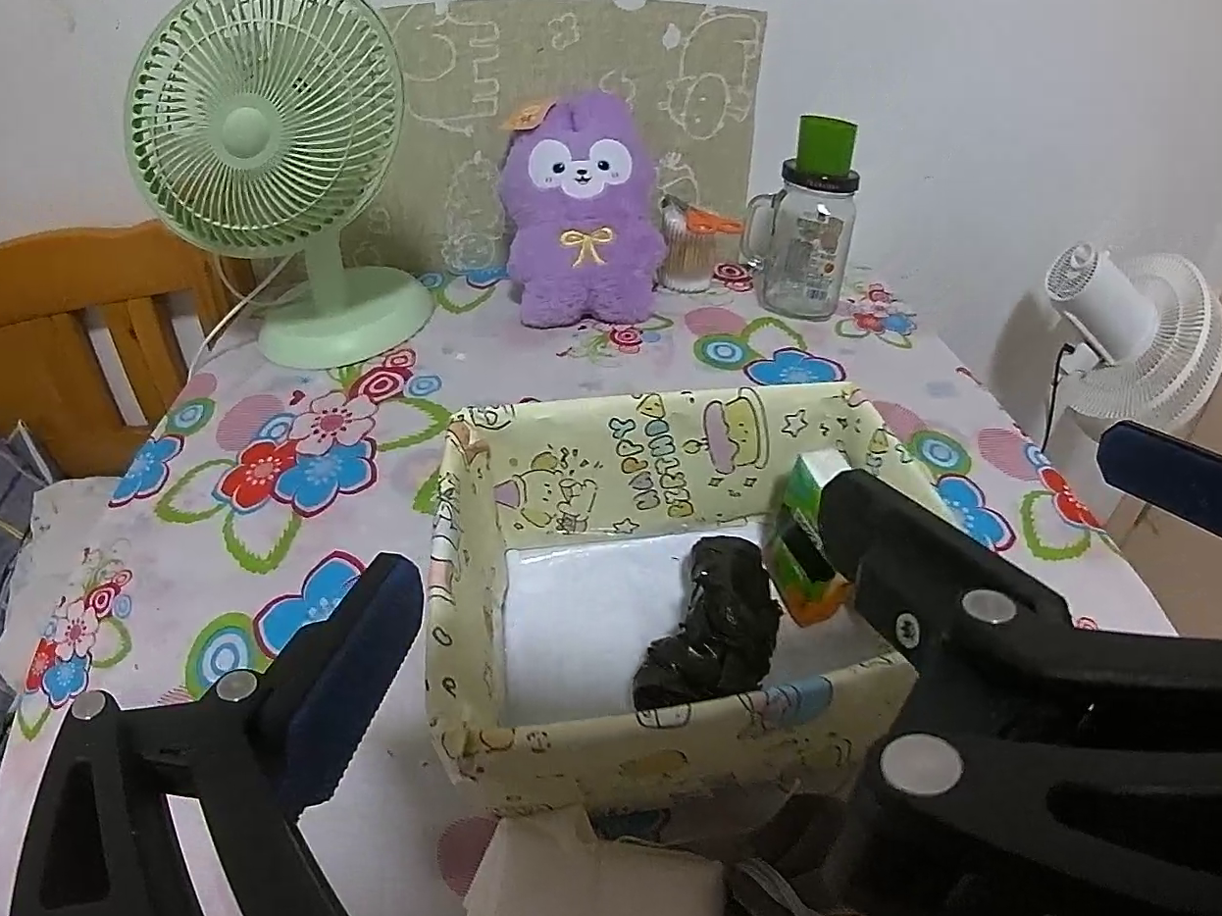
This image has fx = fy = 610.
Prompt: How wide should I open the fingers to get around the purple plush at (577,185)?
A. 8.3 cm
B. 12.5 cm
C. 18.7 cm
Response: B

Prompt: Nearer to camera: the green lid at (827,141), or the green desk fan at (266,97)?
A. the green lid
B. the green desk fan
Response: B

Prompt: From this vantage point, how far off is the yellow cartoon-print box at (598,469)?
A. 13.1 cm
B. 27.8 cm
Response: B

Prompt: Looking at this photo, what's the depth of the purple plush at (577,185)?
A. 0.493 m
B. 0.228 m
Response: A

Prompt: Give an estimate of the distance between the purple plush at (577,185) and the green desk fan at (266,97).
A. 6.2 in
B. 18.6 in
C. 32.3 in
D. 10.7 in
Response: D

